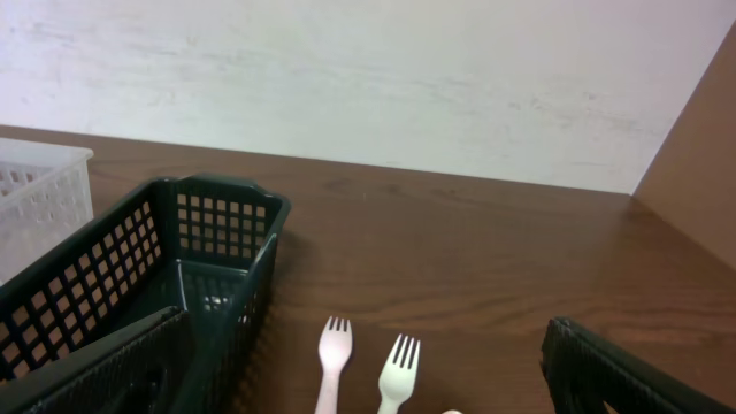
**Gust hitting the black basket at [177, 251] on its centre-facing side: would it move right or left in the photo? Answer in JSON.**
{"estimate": "left"}

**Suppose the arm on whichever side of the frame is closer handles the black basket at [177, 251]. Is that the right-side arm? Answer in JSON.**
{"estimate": "no"}

